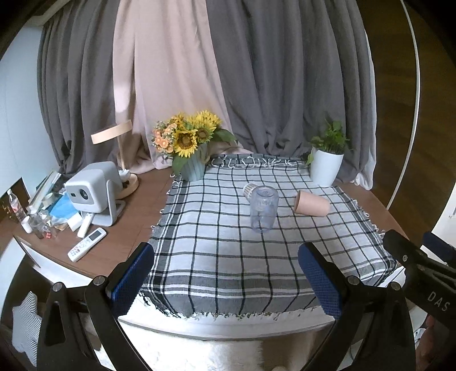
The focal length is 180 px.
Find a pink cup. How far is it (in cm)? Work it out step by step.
Pixel: (311, 203)
Edge pixels: (310, 216), (315, 194)
Apparent span = √((315 - 310)² + (216 - 194)²) = 23 px
True span ≈ 6.7 cm
Distance = focal length · true span / apparent span = 180 · 6.7 / 23 = 52.4 cm
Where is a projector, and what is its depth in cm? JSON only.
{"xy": [93, 187], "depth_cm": 39.8}
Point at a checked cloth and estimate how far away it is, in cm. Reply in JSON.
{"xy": [228, 257], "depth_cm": 40.8}
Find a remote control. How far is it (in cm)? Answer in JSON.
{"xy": [87, 244], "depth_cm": 39.8}
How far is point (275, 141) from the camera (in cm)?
76.5
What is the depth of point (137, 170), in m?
0.81
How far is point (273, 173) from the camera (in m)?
0.76
